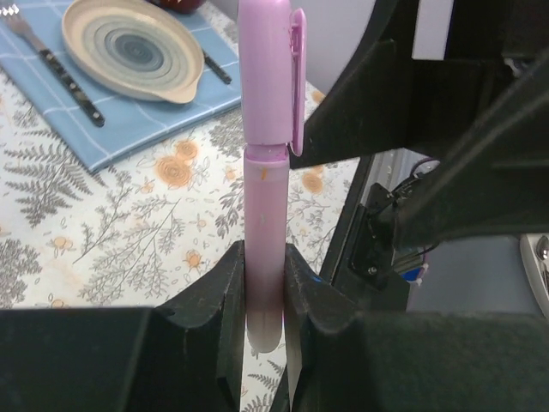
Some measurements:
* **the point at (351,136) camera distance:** 0.18 metres
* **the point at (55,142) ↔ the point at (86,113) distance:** 0.05 metres
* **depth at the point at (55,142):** 0.37 metres
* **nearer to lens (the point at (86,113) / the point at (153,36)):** the point at (86,113)
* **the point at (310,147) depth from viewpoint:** 0.17 metres
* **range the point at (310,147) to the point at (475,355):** 0.15 metres
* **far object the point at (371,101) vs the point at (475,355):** the point at (371,101)
